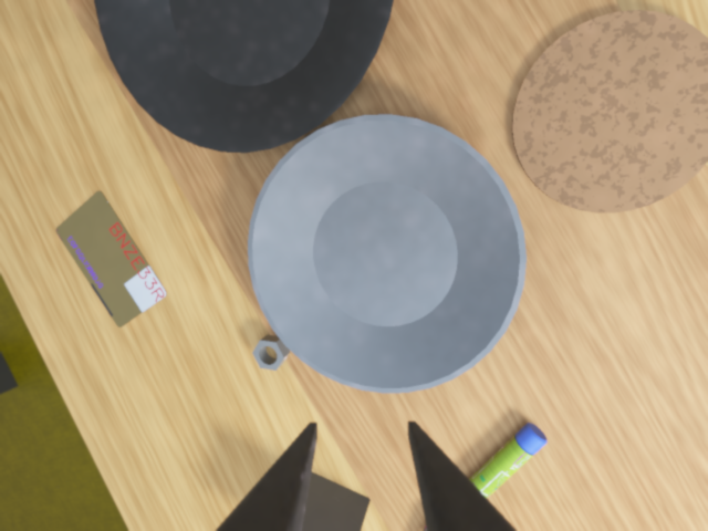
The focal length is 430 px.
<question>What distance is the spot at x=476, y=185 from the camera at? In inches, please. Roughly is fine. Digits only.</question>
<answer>8</answer>
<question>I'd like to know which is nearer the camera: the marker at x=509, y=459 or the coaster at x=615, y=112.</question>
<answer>coaster</answer>
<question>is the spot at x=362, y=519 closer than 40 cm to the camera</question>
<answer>Yep</answer>
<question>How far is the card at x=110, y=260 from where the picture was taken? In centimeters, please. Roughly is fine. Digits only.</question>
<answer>30</answer>
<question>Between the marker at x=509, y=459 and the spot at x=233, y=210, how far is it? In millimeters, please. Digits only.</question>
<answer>219</answer>
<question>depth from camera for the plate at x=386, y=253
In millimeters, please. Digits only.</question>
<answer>245</answer>
